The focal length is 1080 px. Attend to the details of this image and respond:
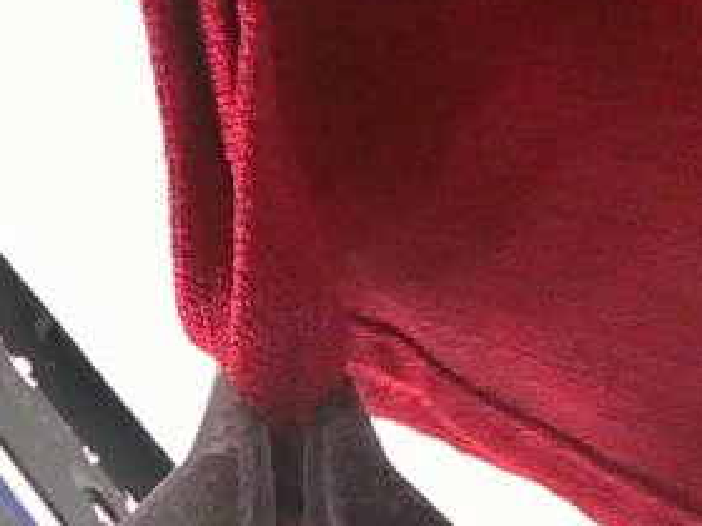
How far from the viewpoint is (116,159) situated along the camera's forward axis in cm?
22.6

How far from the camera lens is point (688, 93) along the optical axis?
0.14 m

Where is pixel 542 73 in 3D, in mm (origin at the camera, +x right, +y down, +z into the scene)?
(26, -26, 149)

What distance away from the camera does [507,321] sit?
0.17 meters

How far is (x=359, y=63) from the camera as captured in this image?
0.514 ft

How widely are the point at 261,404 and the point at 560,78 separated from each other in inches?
2.42

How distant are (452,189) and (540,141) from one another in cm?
1.7

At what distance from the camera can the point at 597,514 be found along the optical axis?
0.549 feet

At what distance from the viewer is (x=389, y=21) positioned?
0.15 metres

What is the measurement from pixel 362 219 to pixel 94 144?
3.31 inches

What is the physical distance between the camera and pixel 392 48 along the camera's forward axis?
15.6 cm

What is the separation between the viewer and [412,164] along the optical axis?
0.16 metres

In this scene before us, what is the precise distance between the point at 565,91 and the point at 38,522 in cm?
24.2

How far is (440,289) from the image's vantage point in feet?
0.57

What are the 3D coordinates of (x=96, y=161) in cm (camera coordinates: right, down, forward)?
(-5.5, -2.2, 23.1)

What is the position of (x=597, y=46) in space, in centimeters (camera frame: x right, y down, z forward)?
(3.2, -2.8, 14.2)
